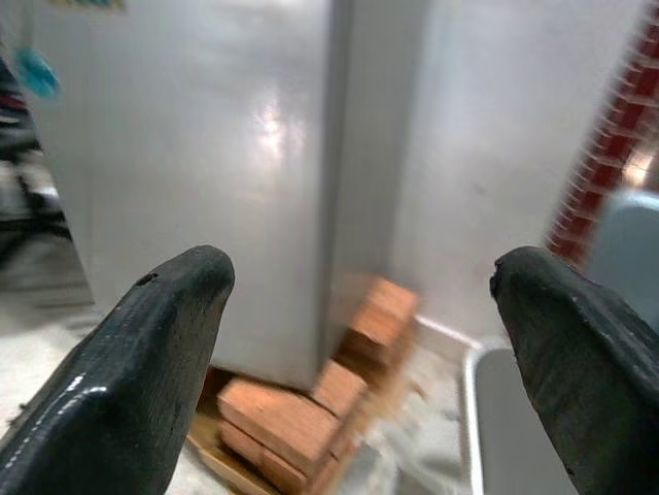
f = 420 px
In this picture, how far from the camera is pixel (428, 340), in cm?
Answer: 100 cm.
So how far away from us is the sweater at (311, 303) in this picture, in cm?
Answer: Not visible.
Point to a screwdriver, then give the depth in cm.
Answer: Not in the image.
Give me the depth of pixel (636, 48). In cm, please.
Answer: 62 cm.
